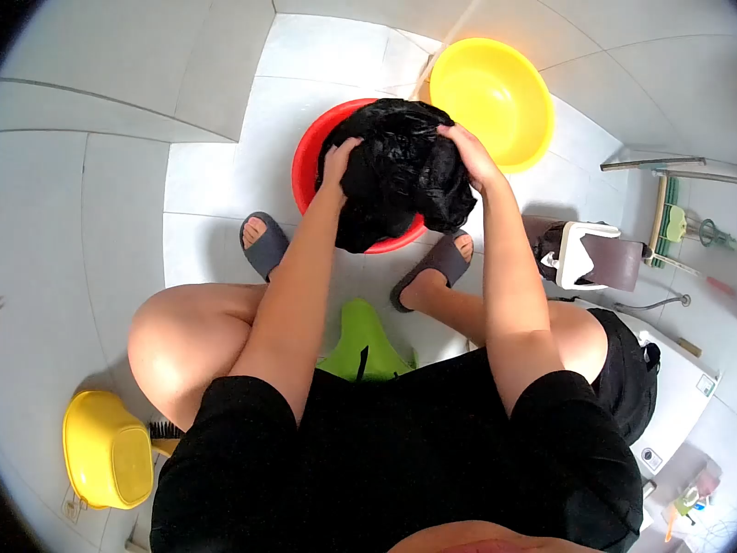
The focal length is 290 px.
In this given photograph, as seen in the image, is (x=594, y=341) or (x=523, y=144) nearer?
(x=594, y=341)

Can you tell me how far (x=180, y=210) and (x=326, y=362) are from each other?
0.567 m

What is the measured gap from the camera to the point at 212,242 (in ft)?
2.286

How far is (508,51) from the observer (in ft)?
1.605

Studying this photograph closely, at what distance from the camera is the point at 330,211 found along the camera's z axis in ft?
1.443

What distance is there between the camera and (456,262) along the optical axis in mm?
760

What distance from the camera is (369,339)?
0.697m

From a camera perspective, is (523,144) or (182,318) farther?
(523,144)

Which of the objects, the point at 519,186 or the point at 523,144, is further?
the point at 519,186

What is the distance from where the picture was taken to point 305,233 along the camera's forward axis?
40.8 centimetres

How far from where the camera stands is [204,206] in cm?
66.3

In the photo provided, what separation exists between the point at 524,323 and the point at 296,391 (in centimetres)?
31.5

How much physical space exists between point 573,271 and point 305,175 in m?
0.707

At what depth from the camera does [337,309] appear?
0.789 metres

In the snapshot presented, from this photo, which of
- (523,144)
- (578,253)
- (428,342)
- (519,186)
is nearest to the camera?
(578,253)

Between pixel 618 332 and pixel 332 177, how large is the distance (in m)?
0.789

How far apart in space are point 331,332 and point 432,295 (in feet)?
0.882

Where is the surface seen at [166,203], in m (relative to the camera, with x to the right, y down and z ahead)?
(-0.577, -0.201, 0.638)

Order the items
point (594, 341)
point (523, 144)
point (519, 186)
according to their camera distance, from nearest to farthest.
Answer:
point (594, 341)
point (523, 144)
point (519, 186)

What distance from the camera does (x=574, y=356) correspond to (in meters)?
0.341

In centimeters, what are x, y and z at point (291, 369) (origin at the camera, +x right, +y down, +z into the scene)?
(-9.0, 10.7, 30.9)

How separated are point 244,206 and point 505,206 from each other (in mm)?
612

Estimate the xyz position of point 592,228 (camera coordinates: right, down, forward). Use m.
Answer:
(0.579, -0.124, 0.562)
